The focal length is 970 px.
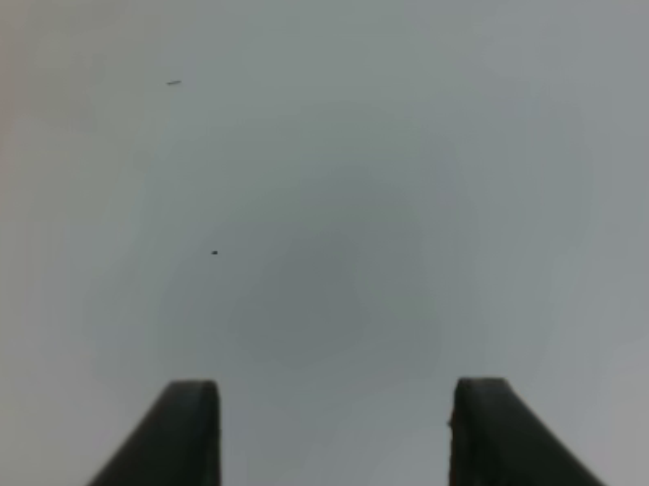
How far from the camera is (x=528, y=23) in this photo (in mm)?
574

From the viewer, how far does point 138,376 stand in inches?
16.74

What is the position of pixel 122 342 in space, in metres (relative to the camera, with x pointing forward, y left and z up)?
(0.436, 0.090, -0.044)

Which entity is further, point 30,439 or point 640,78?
point 640,78

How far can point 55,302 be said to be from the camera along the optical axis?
45.0 centimetres

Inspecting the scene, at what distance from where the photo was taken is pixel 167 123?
1.717 feet

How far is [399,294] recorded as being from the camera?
452mm

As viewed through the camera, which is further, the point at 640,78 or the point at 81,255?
the point at 640,78

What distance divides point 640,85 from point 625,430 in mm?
214

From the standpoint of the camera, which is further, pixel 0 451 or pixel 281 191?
pixel 281 191

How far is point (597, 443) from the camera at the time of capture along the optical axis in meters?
0.406

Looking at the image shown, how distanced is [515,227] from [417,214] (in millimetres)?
47

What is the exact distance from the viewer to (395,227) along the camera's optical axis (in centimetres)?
47.7

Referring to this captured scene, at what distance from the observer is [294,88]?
1.772 feet

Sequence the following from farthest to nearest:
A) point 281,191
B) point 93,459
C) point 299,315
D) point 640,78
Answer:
point 640,78 → point 281,191 → point 299,315 → point 93,459

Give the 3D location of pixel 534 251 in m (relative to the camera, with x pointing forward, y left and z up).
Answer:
(0.468, -0.099, -0.004)

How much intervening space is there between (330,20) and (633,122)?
0.599ft

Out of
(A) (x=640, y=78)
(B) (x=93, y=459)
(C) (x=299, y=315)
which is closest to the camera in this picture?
(B) (x=93, y=459)

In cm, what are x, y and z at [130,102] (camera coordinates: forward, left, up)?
(53.3, 10.7, 7.7)

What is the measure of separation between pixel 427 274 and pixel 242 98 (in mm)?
153

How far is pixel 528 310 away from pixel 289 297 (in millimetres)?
108

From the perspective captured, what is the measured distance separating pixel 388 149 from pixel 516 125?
0.071 meters

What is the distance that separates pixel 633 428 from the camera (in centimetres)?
41.0
